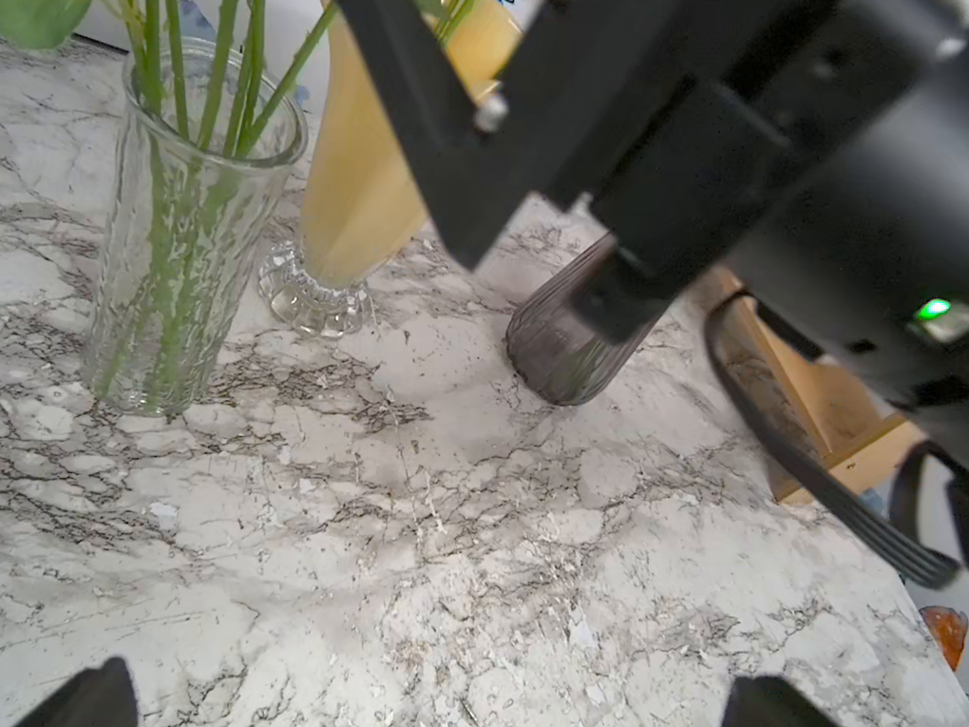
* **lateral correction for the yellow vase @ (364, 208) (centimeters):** 4 to the left
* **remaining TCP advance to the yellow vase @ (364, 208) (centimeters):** 32
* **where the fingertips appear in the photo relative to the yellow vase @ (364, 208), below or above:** below
